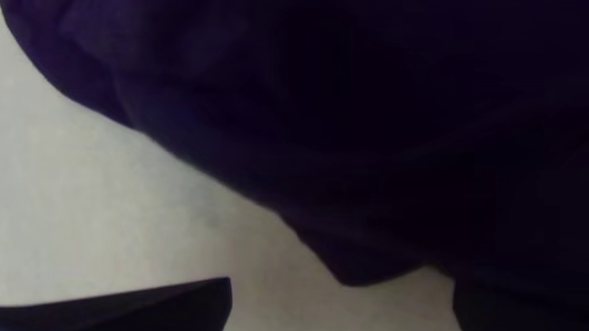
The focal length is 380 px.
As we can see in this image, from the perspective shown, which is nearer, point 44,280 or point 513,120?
point 513,120

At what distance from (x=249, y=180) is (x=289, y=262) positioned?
0.113ft

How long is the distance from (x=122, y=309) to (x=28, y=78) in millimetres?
154

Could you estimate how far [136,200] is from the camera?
5.60 inches

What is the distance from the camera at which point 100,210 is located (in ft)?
0.47

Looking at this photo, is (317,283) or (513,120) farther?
(317,283)

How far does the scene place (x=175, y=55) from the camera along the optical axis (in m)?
0.13

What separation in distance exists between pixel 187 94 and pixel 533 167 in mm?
121

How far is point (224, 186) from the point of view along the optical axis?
0.14m

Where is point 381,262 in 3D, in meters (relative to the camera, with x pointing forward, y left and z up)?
(0.122, -0.029, -0.032)

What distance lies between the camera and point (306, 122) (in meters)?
0.12

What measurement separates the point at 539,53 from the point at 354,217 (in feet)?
0.29

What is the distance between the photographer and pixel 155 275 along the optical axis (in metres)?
0.14

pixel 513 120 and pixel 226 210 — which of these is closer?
pixel 513 120

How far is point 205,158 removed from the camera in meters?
0.13

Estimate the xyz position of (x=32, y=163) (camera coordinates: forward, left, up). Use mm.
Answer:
(149, 124, 3)

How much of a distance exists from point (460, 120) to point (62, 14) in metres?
0.17

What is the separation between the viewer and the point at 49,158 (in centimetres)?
14.8

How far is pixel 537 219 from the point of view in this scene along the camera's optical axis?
0.11 meters

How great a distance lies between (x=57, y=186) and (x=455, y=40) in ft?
0.56

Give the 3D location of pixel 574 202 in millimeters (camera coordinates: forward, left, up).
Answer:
(109, -98, -12)
